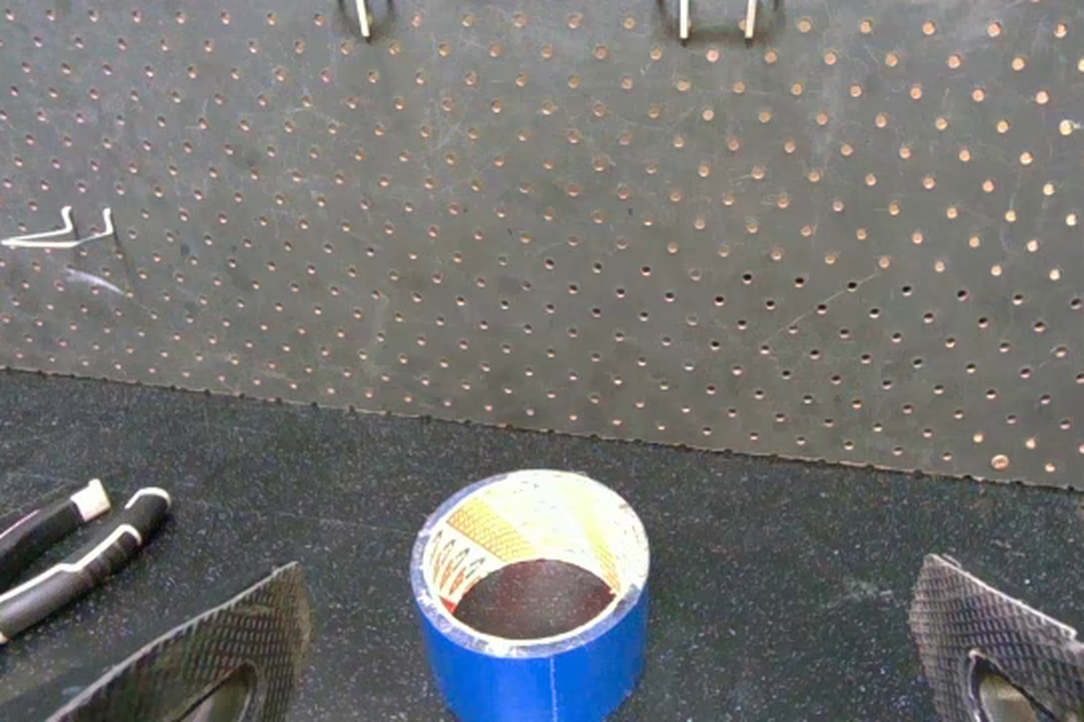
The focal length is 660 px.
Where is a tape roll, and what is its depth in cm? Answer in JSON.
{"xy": [532, 518], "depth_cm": 28.0}
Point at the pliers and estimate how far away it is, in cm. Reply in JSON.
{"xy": [11, 608], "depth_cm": 26.3}
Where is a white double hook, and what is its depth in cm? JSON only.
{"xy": [39, 239], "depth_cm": 40.9}
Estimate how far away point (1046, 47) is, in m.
0.267
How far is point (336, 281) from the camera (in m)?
0.377
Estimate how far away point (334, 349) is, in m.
0.396
